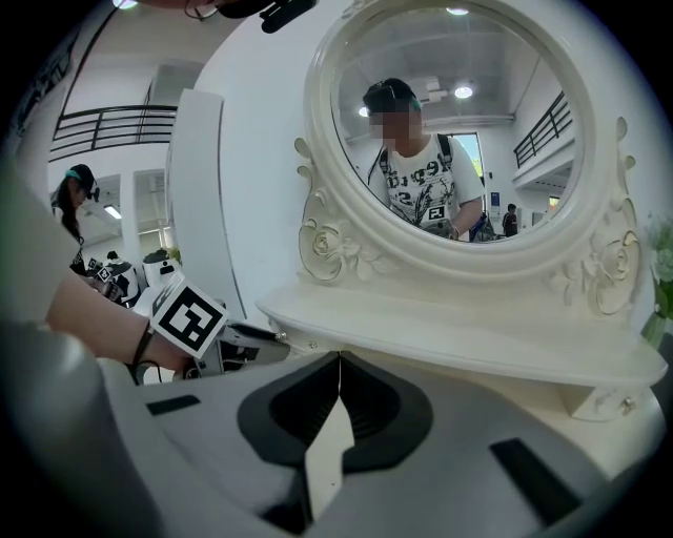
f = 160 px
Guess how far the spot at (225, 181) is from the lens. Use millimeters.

Approx. 626 mm.

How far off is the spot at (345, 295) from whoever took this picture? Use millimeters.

Approx. 300 mm.

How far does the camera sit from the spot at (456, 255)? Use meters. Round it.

Approx. 0.18 m.

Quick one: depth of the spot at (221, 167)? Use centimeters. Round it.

Approx. 63 cm.

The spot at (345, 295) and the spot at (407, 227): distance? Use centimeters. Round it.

Approx. 16 cm.

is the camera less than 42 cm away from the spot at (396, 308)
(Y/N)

Y.

